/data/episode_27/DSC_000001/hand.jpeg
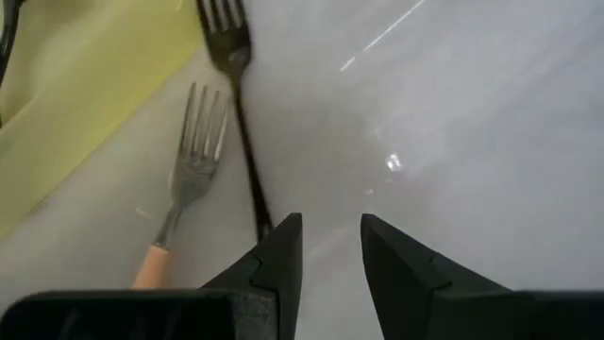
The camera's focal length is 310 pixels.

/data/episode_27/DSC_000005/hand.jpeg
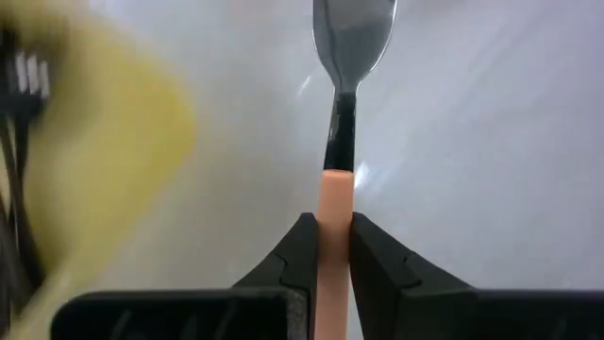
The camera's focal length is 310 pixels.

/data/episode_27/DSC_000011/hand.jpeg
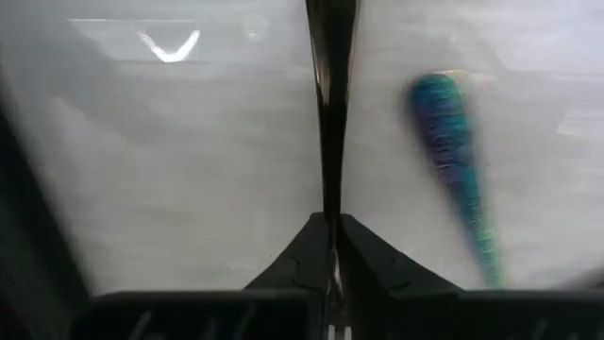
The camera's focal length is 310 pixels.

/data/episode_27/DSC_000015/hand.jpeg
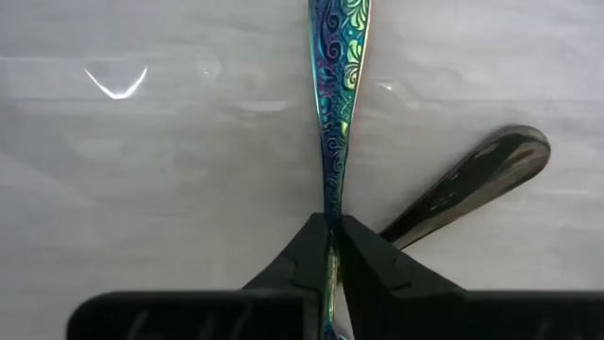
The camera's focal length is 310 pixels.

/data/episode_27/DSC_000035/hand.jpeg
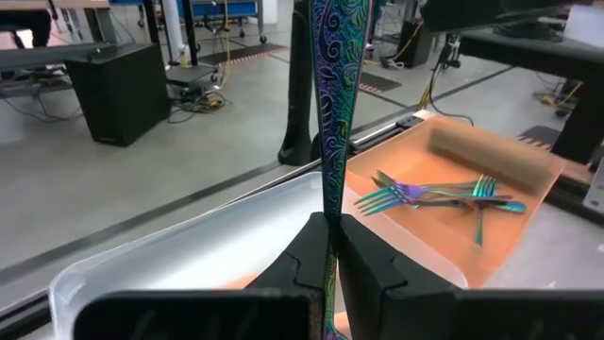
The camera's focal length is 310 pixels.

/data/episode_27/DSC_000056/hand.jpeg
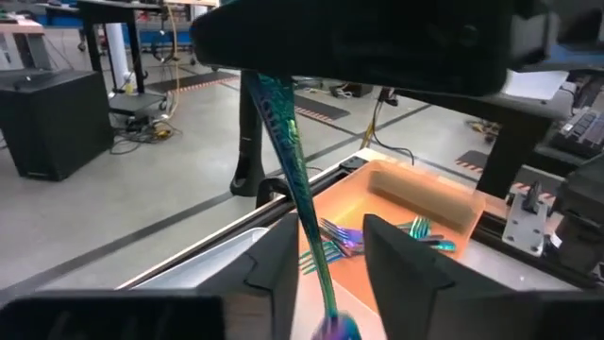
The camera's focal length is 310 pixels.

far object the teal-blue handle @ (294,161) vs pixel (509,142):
pixel (509,142)
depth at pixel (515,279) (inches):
16.2
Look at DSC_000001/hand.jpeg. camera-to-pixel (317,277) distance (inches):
7.2
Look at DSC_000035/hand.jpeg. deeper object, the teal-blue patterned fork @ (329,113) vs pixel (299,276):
teal-blue patterned fork @ (329,113)
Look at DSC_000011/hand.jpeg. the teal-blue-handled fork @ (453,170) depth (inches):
3.9
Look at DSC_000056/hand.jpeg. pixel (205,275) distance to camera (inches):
12.3
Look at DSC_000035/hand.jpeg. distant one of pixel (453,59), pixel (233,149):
pixel (233,149)
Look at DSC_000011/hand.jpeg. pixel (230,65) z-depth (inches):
3.8
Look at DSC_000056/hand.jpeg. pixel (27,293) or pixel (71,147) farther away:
pixel (71,147)
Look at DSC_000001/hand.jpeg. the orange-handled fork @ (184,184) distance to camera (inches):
7.0
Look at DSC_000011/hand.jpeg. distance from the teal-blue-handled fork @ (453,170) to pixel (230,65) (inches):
3.1
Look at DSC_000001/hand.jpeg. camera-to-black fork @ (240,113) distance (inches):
6.9
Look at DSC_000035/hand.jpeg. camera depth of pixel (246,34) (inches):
192.2
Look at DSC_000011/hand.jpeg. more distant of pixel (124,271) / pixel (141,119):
pixel (124,271)
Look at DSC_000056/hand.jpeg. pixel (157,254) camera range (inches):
57.9
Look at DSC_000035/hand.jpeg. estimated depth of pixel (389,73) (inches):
154.5
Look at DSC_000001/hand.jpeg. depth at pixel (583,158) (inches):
6.8
